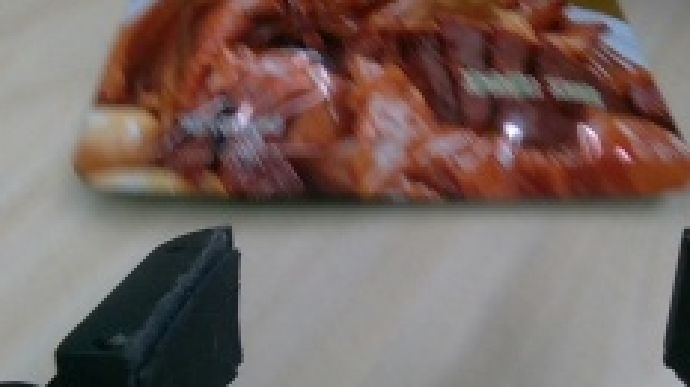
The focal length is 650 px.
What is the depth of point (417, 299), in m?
0.155
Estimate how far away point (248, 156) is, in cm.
16.0
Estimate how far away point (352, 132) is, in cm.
16.6
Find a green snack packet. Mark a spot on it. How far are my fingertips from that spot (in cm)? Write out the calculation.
Where the fingertips would meet: at (457, 266), depth ~ 11.2 cm
Green snack packet: at (373, 52), depth ~ 17.9 cm
Ahead = object depth - fingertip depth = 17.9 - 11.2 = 6.7 cm
Right of the fingertips ~ -1.7 cm
Down from the fingertips ~ -5.5 cm
Straight-line distance = sqrt(ahead**2 + right**2 + down**2) = sqrt(6.7**2 + (-1.7)**2 + (-5.5)**2) = 8.8 cm
